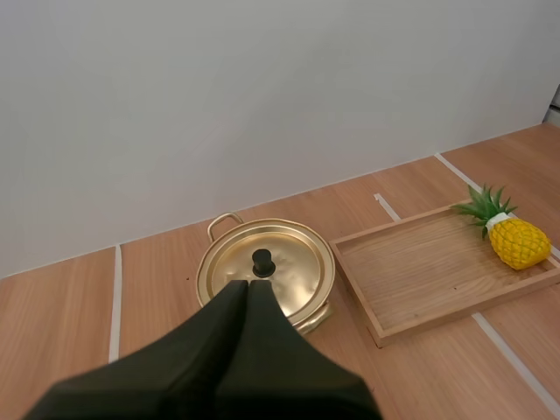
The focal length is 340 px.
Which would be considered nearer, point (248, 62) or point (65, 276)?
point (248, 62)

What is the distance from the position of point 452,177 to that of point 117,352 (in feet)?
1.98

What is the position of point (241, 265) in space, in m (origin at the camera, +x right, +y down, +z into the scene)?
(-0.054, 0.075, 0.427)

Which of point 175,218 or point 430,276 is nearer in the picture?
point 430,276

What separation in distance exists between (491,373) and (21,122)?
0.62 metres

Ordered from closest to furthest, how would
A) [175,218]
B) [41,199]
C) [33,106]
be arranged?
1. [33,106]
2. [41,199]
3. [175,218]

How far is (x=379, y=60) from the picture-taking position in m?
0.51

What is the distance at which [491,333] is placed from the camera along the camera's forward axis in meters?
0.40

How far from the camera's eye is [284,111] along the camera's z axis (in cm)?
51.7

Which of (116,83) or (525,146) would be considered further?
(525,146)

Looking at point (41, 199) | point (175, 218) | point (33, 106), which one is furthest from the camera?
point (175, 218)

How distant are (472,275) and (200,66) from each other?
452 millimetres

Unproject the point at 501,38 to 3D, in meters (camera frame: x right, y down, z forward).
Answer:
(0.355, -0.272, 0.552)

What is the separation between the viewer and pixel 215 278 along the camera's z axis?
0.42 metres

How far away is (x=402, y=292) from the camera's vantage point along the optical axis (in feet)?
1.47

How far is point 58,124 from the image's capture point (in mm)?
431

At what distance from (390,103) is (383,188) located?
5.82 inches

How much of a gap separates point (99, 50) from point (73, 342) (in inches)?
14.77

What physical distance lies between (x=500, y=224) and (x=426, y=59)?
27.6cm

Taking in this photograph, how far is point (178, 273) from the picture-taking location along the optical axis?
0.52 m

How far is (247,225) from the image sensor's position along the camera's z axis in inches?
18.69

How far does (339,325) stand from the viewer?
1.418 ft

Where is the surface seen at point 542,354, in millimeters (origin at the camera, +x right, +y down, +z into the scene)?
(291, 168, 381)
